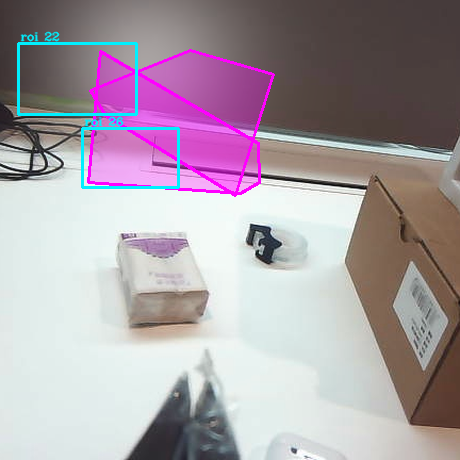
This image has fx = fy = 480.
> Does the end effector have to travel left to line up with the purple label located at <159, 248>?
Yes
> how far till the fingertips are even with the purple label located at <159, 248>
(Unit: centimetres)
Looks like 23.5 centimetres.
